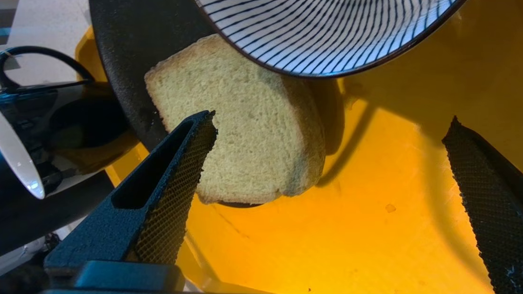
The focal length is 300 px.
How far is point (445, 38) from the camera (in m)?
0.123
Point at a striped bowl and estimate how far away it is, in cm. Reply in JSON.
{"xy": [327, 18], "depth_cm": 12.5}
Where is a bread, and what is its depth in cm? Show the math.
Location: (243, 127)
Edge pixels: (203, 37), (280, 196)
Span in the image = √((280 - 203)² + (196 - 37)²) = 177 px
True span ≈ 9.8 cm
Depth = focal length · true span / span in the image = 300 · 9.8 / 177 = 16.6 cm
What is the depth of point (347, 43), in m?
0.110
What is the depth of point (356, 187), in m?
0.178
